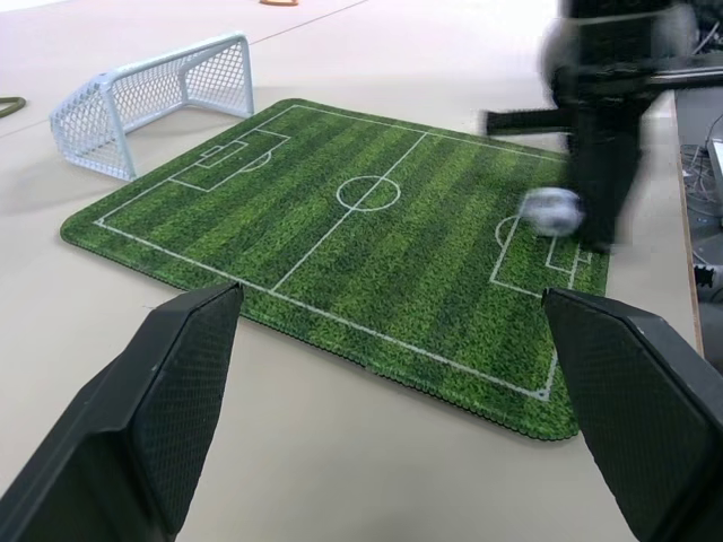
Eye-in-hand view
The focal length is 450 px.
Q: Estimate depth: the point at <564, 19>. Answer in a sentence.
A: The distance from the camera to the point at <564, 19> is 20.3 cm.
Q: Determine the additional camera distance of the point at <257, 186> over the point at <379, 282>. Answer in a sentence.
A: Subtracting the depth of the point at <379, 282> from that of the point at <257, 186> gives 6.1 cm.
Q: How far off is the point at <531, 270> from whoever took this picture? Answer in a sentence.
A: The point at <531, 270> sits 18.9 cm from the camera.
